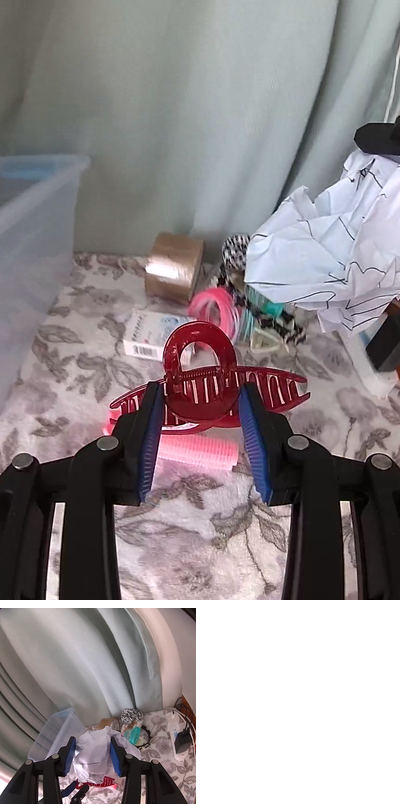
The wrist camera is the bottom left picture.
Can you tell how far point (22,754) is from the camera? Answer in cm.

33.6 centimetres

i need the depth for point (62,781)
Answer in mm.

280 millimetres

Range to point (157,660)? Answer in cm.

19.3 centimetres

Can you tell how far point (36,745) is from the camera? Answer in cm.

36.6 centimetres

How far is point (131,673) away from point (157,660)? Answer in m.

0.091 metres

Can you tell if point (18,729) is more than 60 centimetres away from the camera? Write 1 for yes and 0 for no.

0

